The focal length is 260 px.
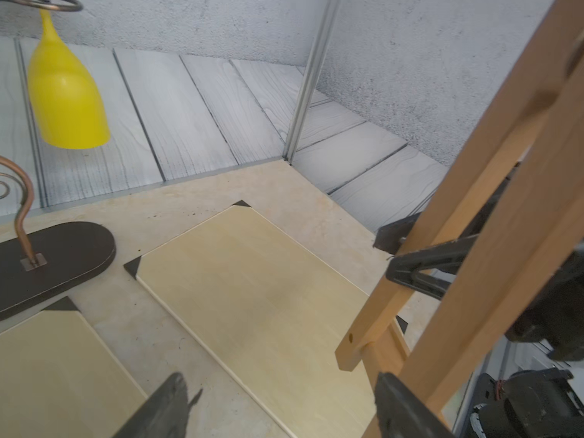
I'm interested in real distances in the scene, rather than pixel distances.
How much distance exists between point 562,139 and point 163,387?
0.140 metres

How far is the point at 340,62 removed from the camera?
0.749 meters

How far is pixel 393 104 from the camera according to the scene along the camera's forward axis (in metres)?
0.697

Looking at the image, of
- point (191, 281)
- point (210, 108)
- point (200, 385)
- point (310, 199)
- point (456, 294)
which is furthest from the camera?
point (310, 199)

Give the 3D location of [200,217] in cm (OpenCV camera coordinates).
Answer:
(-20.0, -0.1, 54.8)

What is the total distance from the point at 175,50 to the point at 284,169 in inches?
16.26

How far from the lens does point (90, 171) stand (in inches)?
18.99

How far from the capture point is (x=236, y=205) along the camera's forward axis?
61.2 cm

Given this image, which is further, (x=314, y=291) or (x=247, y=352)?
(x=314, y=291)

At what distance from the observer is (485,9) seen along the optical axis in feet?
1.784

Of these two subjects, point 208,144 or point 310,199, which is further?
point 310,199

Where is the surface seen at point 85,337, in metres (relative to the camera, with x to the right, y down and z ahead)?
(-0.278, 0.148, 0.318)

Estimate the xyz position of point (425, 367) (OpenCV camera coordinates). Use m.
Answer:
(0.061, 0.064, 0.119)

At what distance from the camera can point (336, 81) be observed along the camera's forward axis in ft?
2.539

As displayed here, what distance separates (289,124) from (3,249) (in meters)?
0.719

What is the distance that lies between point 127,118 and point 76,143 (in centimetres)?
19.8

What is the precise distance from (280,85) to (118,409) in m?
0.738

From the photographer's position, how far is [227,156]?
0.728 metres

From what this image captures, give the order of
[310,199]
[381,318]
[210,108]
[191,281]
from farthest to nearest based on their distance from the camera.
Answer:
[310,199] > [210,108] > [191,281] > [381,318]

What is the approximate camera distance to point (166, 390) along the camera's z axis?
7.6cm

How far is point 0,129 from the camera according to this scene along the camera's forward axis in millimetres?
368

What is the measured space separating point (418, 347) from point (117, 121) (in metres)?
0.577

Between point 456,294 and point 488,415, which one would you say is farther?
point 488,415
